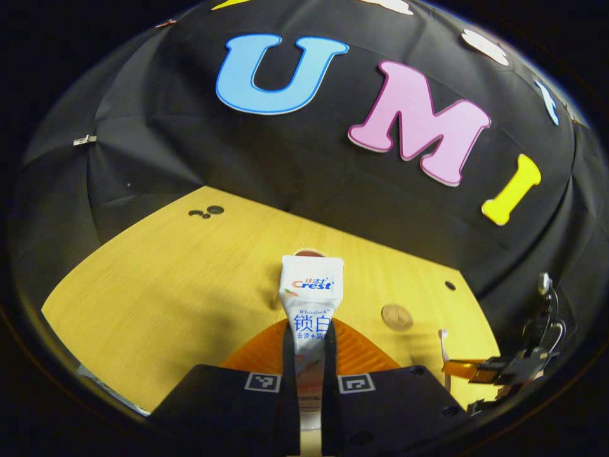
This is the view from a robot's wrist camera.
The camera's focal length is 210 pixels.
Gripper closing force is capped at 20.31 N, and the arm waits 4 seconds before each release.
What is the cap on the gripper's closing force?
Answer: The gripper's closing force is capped at 20.31 N.
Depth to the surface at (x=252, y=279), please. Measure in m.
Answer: 0.398 m
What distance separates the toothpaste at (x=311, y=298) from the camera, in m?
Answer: 0.132 m
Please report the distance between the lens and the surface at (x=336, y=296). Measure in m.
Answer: 0.133 m
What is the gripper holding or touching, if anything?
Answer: A tube of Crest toothpaste
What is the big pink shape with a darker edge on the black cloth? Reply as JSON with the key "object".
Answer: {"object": "letter M"}
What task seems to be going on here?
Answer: A robot gripper seems to be handling a tube of toothpaste above a wooden table.
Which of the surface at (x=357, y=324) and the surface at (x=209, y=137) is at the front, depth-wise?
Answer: The surface at (x=357, y=324)
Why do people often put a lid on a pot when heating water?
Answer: A lid keeps heat and steam in, so the water boils sooner.
